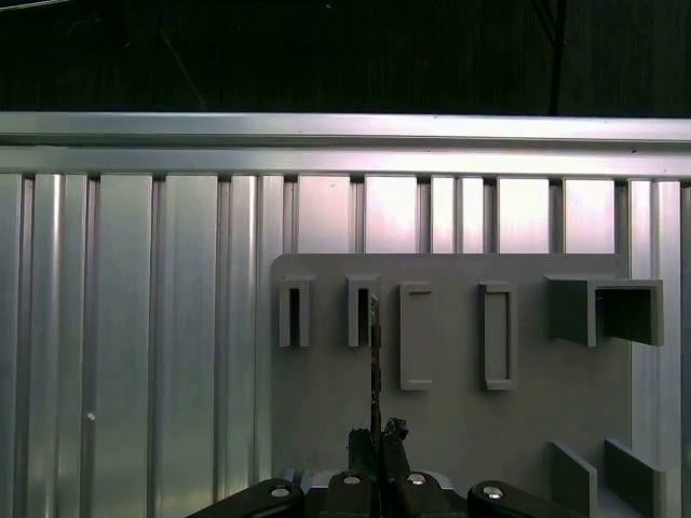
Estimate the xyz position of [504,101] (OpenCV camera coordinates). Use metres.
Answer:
(0.396, -0.401, 1.047)

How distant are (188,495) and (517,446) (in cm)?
19.4

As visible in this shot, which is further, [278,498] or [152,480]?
[152,480]

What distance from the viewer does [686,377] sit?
253mm

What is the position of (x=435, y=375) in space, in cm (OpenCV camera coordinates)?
(5.3, 6.3, 24.4)

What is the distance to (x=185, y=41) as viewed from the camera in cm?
106.4

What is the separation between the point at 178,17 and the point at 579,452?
1.231 m

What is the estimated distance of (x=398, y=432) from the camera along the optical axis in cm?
16.3

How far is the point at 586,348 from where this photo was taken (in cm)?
24.6

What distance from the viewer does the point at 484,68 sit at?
3.448 feet

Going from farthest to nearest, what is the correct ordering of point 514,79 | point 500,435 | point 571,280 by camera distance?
point 514,79
point 500,435
point 571,280

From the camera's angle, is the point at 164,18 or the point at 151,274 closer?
the point at 151,274

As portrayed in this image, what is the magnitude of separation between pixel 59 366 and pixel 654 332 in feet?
1.064

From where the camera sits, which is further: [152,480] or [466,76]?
[466,76]

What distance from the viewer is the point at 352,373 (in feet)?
0.803

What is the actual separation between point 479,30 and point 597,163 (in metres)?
0.975

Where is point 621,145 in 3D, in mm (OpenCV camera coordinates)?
(167, -72, 255)

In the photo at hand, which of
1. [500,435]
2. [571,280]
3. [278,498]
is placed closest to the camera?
[278,498]

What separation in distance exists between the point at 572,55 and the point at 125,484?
1.247 metres

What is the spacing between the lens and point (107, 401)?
250 mm

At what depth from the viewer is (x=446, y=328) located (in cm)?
24.5

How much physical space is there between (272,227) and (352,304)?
0.225 feet

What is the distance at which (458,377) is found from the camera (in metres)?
0.244
